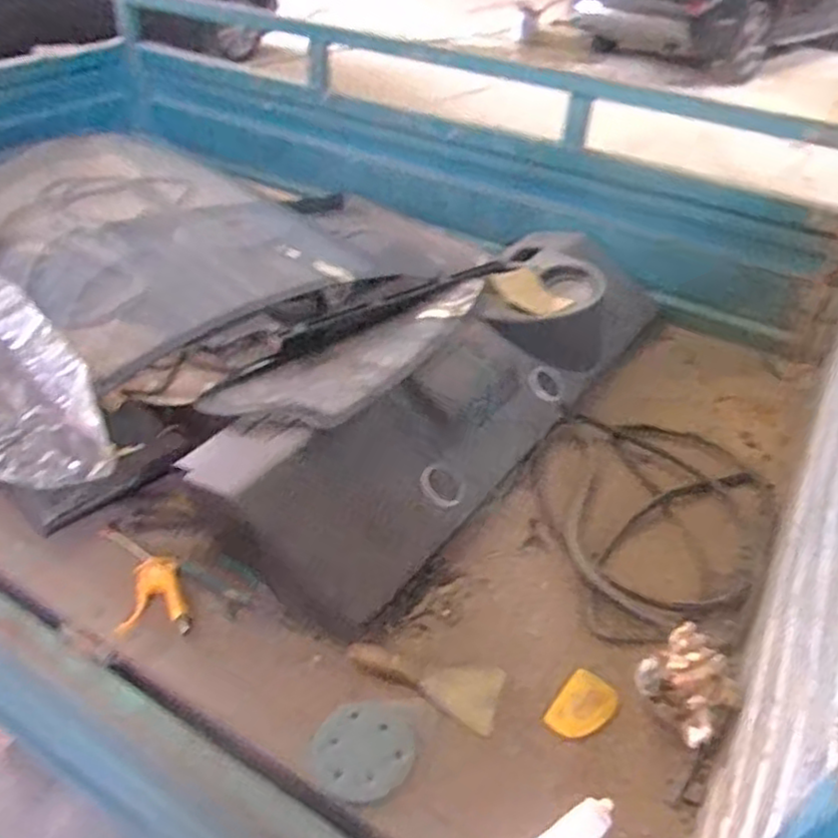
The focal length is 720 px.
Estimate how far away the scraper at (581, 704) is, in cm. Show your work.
Edges: (603, 679), (560, 736)
Actual size ≈ 9.2 cm
Apparent size = √((603 − 560)² + (736 − 679)²) = 71 px
Depth = focal length × actual size / apparent size = 720 × 9.2 / 71 = 93.3 cm
